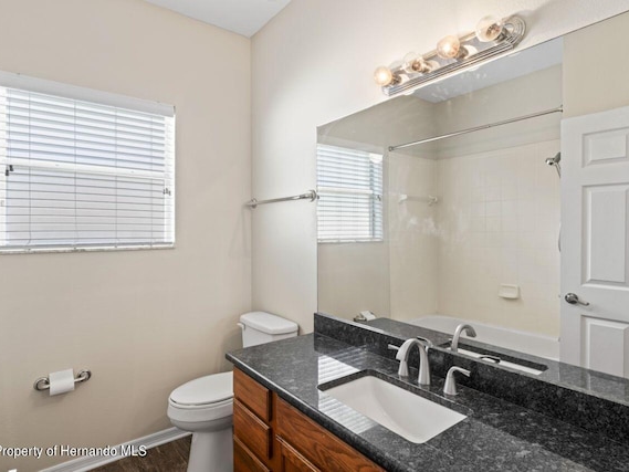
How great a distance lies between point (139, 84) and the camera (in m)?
2.18

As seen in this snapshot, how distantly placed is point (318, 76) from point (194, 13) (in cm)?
98

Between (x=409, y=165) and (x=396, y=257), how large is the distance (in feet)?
1.30

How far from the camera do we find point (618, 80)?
1002 mm

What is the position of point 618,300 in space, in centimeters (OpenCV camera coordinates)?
(81, 17, 102)

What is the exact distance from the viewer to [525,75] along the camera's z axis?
1.22 metres

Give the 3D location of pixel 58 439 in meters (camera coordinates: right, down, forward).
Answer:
(-1.37, 1.09, 1.93)

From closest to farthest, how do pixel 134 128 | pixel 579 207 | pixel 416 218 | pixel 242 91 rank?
pixel 579 207
pixel 416 218
pixel 134 128
pixel 242 91

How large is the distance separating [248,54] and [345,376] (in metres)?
2.29

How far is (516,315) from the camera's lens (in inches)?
49.1

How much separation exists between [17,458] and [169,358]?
838 millimetres

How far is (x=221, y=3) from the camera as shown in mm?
2217

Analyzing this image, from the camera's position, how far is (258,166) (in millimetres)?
2565

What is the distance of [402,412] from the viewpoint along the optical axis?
1269 millimetres

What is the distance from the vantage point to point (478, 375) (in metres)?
1.24

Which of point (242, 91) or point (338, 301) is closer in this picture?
point (338, 301)

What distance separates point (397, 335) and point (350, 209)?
2.20 feet

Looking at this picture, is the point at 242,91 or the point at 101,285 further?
the point at 242,91

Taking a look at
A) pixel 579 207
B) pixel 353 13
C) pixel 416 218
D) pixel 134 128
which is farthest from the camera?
pixel 134 128

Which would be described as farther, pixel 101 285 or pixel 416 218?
pixel 101 285

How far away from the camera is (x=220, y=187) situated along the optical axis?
8.20ft

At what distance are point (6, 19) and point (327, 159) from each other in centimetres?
174

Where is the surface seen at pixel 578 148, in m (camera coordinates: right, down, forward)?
(0.75, -0.25, 1.08)
